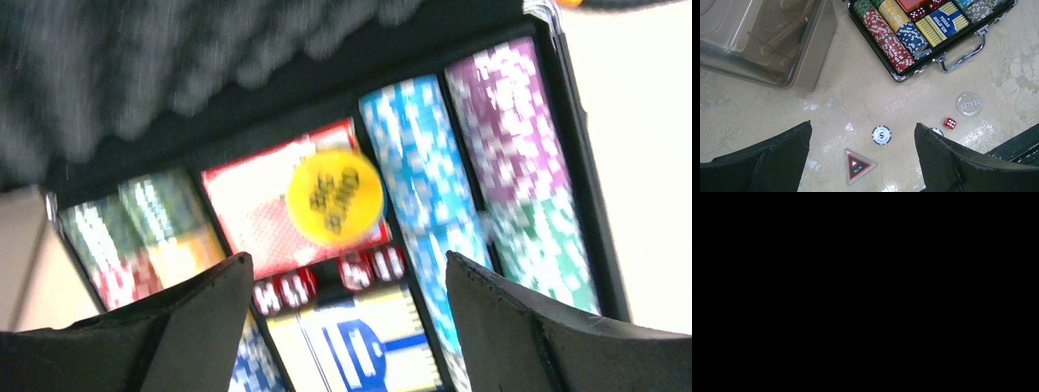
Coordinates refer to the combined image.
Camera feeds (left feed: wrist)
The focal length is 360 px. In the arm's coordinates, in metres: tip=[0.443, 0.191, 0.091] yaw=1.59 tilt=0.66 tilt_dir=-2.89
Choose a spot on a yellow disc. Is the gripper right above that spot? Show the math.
Yellow disc: at (335, 196)
Spot straight below the gripper: (360, 240)
Error right in the picture: about -0.013 m
Error up in the picture: about 0.022 m
Picture right, in the arm's axes = (cos(yaw), sin(yaw)) = (cos(1.59), sin(1.59)) = (-0.019, 1.000)
Picture up, in the arm's axes = (-sin(yaw), cos(yaw)) = (-1.000, -0.019)
Move = error right * picture right + error up * picture up = -0.013 * (-0.019, 1.000) + 0.022 * (-1.000, -0.019) = (-0.022, -0.013) m
Target = tip + move = (0.443, 0.191) + (-0.022, -0.013) = (0.421, 0.178) m
Length of the move = sqrt((-0.022)^2 + (-0.013)^2) = 0.026 m
Lined up (within 0.02 m)? 0.026 >= 0.02, so no
